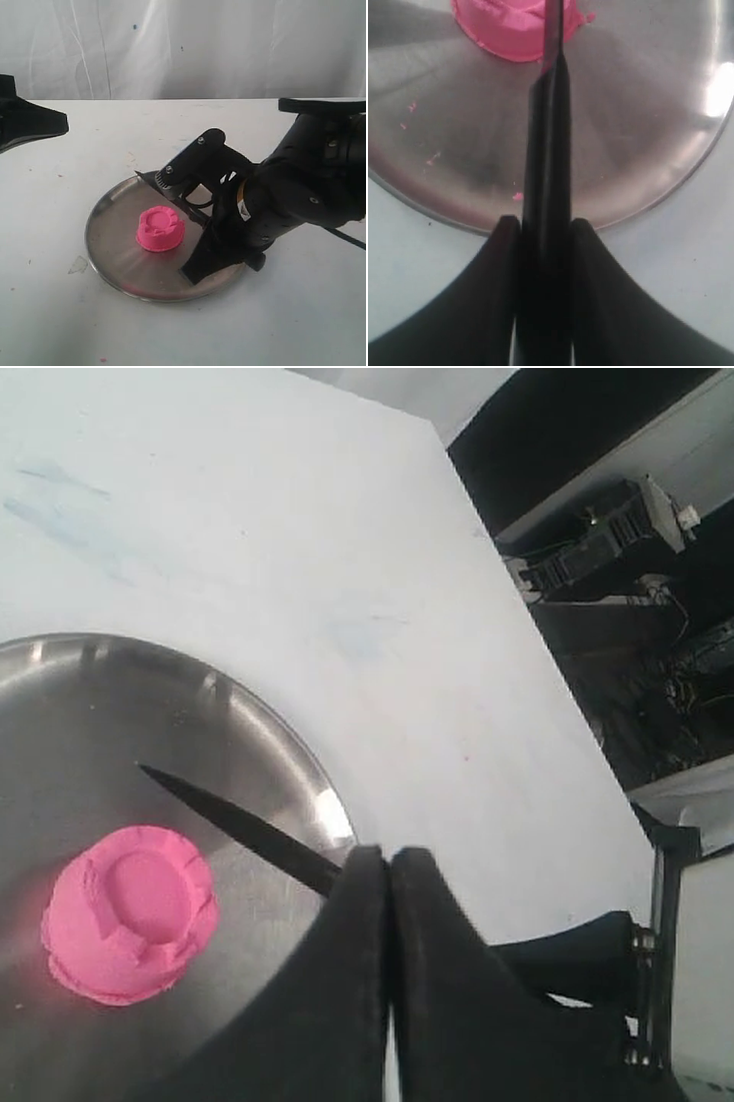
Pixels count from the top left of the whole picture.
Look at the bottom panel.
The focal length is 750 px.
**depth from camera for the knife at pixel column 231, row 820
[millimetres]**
403 millimetres

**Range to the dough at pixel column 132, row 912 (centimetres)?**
32.0 centimetres

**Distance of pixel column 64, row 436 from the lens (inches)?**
18.3 inches

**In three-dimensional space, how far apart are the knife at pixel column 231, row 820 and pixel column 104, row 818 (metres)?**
0.069 metres

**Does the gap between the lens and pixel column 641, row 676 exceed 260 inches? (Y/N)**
N

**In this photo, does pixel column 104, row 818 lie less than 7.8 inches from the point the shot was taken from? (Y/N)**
N

